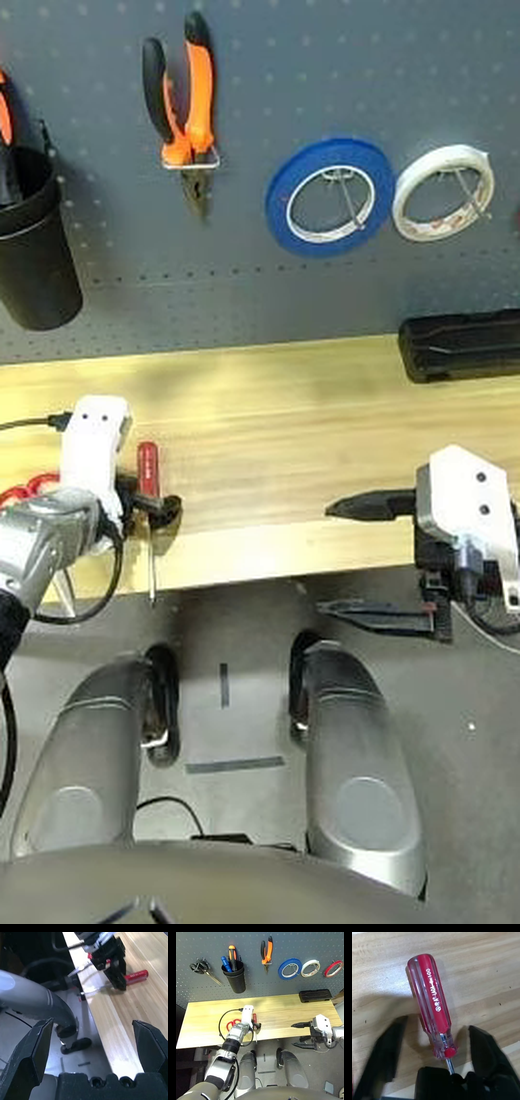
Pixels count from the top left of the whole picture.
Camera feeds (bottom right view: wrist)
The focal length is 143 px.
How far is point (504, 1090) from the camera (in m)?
0.066
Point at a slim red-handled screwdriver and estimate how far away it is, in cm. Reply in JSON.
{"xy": [431, 1003], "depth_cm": 10.7}
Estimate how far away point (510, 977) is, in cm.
14.3
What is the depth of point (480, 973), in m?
0.136
